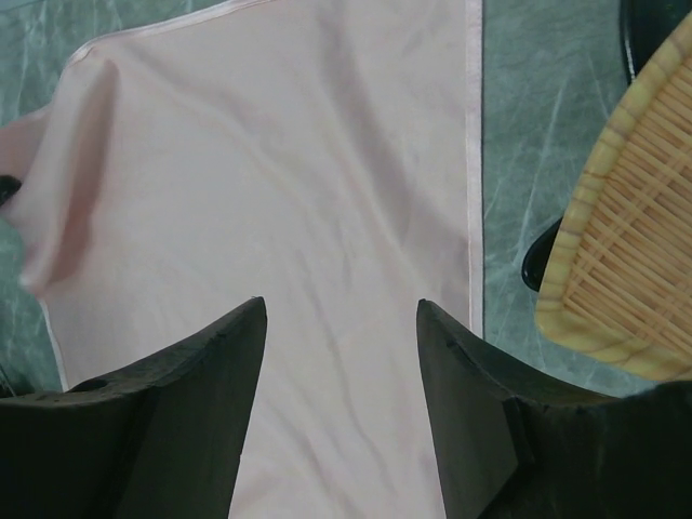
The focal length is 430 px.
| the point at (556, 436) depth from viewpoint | 46 mm |
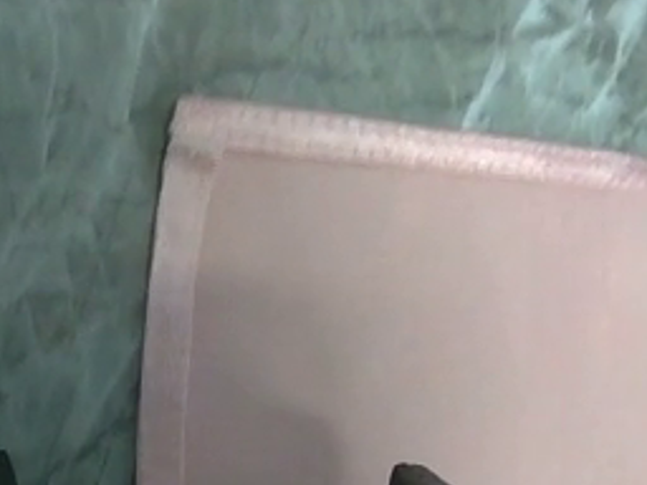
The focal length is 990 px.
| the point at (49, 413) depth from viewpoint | 151 mm |
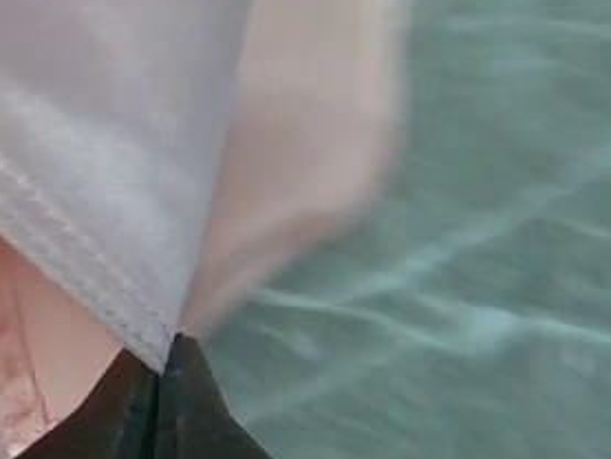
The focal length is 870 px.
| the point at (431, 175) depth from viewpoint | 250 mm |
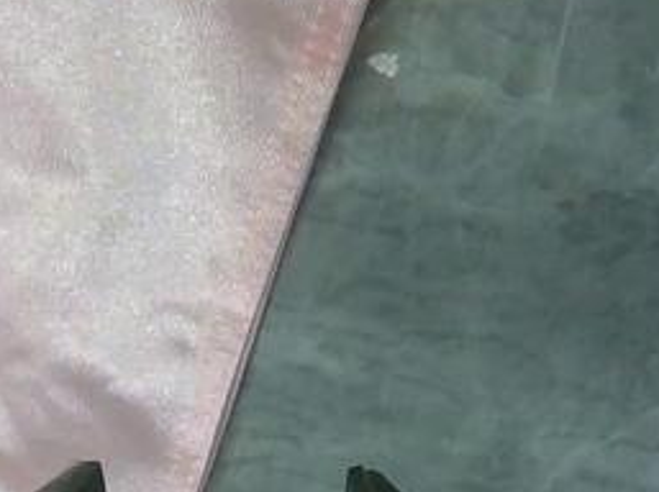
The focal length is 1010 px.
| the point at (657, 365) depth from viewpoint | 199 mm |
